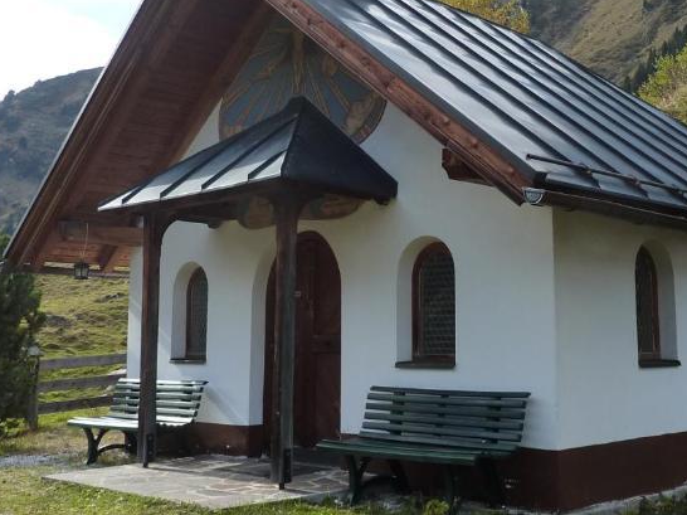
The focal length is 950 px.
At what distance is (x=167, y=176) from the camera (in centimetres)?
974

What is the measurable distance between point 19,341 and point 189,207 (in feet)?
17.3

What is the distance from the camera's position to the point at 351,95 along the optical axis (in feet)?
31.2

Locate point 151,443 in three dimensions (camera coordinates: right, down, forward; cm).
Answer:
(-192, 188, 1002)

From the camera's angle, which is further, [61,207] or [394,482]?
[61,207]

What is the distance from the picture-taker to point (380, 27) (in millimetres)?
9051

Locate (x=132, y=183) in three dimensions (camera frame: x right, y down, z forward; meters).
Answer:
(-2.66, -0.96, 12.50)

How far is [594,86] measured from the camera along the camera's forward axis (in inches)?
462

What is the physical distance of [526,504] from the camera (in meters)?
7.46

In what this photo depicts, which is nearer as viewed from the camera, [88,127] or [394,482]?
[394,482]

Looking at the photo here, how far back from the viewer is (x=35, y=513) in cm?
793

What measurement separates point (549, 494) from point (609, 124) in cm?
403

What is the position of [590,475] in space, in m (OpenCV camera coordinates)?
(1.97, 1.73, 7.50)

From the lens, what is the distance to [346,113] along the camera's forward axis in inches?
375

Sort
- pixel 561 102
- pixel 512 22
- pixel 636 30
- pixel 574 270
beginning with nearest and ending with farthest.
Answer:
pixel 574 270
pixel 561 102
pixel 512 22
pixel 636 30

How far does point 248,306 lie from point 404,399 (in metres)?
2.80

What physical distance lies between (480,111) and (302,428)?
4463 mm

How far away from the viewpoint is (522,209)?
25.2 ft

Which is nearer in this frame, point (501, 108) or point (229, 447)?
point (501, 108)

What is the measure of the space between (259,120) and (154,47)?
1.47 m

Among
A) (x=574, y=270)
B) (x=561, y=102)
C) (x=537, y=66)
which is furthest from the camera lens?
(x=537, y=66)

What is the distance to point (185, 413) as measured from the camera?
1067 cm

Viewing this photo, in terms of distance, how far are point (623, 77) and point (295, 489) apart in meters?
59.9
